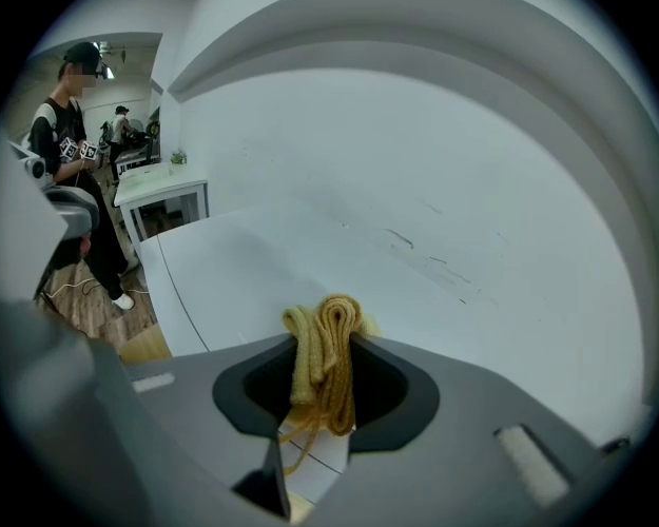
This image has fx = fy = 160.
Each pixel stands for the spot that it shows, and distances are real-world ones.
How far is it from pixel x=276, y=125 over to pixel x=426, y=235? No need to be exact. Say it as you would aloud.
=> Fifty-seven centimetres.
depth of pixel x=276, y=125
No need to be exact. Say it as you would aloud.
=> Forty-one centimetres.
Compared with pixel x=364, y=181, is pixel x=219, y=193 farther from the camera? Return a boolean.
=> True
